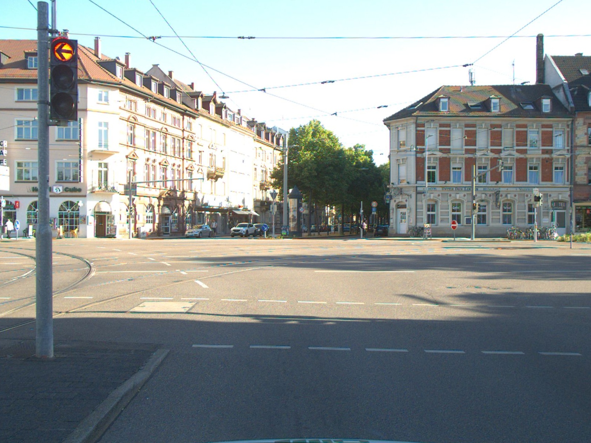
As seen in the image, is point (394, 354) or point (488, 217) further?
point (488, 217)

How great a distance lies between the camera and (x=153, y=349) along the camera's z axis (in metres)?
6.74

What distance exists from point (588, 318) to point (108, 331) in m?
7.35

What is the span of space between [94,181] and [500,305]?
5198cm

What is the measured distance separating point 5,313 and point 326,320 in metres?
4.85

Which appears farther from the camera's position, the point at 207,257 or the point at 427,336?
the point at 207,257

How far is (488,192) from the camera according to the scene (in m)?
58.1

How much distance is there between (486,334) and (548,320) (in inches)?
71.5

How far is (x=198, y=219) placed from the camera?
77.0 m

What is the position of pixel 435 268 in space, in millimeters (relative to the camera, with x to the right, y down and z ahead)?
(4183, 1350, 17836)

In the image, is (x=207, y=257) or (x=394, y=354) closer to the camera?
(x=394, y=354)

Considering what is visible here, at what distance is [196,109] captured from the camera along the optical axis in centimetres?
7614

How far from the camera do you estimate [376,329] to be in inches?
327

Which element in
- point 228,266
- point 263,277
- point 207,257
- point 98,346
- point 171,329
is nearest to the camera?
point 98,346

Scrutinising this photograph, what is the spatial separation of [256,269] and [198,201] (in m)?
61.4

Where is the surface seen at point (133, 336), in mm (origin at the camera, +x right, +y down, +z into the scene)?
(-1994, 1351, 7317)

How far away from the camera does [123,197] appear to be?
5979 cm

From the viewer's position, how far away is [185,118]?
73.4 meters

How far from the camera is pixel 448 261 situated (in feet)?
67.9

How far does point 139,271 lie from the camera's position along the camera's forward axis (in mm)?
16087

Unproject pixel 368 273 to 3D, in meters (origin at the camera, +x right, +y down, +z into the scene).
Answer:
(1.98, 1.34, 16.15)

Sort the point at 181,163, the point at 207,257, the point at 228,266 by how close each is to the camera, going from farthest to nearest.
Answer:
1. the point at 181,163
2. the point at 207,257
3. the point at 228,266

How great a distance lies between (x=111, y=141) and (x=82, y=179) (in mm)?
4563
